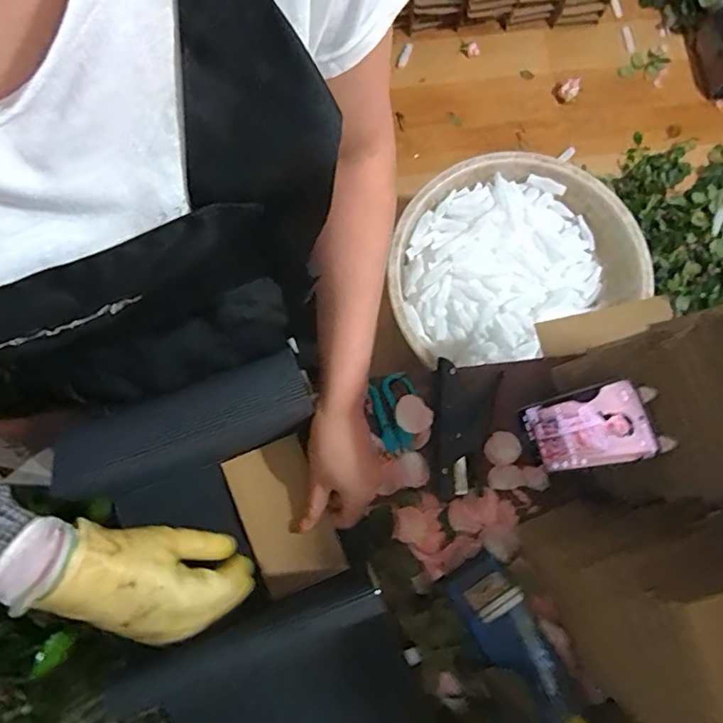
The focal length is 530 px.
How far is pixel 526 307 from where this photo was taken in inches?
47.00

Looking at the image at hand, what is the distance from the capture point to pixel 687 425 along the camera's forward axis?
1.419ft

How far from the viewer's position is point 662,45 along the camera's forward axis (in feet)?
5.598

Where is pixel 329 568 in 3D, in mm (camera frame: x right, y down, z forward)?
(-31, 201, 517)

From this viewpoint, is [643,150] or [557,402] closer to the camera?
[557,402]

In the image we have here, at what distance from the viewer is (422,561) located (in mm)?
563

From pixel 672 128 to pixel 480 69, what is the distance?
62.6cm

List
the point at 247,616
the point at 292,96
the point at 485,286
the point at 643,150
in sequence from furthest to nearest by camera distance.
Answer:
1. the point at 643,150
2. the point at 485,286
3. the point at 247,616
4. the point at 292,96

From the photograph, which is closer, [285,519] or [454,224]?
[285,519]

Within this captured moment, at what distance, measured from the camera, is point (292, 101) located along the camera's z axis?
21.5cm

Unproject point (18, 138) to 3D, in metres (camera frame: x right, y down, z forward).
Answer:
(-0.127, -0.082, 0.197)

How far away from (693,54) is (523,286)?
114.8 cm

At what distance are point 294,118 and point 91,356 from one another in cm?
27.0

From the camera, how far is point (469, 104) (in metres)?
1.683

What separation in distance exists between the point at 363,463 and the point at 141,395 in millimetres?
209

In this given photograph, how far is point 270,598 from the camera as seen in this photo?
0.514 meters

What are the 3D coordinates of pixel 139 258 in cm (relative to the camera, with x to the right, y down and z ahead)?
(-10.2, -4.8, 24.5)

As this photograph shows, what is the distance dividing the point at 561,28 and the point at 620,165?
505mm

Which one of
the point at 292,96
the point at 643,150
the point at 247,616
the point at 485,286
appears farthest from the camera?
the point at 643,150

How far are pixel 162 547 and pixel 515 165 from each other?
1.130 meters

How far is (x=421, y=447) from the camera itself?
597mm

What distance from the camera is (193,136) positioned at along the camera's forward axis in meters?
0.221

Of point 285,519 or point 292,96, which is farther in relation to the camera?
point 285,519
